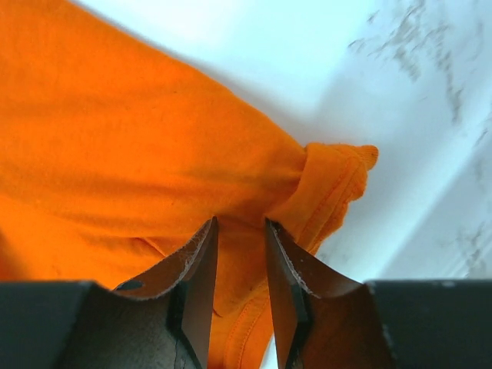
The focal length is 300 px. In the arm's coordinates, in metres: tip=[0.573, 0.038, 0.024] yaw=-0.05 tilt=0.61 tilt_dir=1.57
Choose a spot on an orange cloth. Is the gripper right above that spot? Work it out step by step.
Orange cloth: at (127, 147)
Spot straight below the gripper: (240, 227)
Error right in the picture ≈ -0.053 m
Error up in the picture ≈ 0.039 m
Picture right, in the arm's axes = (cos(yaw), sin(yaw)) = (cos(-0.05), sin(-0.05)) = (0.999, -0.050)
Picture up, in the arm's axes = (-sin(yaw), cos(yaw)) = (0.050, 0.999)
Move = error right × picture right + error up × picture up = -0.053 × (0.999, -0.050) + 0.039 × (0.050, 0.999) = (-0.051, 0.042) m
Target = tip + move = (0.573, 0.038) + (-0.051, 0.042) = (0.522, 0.080) m
Distance to move = √((-0.051)² + 0.042²) = 0.066 m
Lined up (within 0.02 m)? 0.066 ≥ 0.02, so no
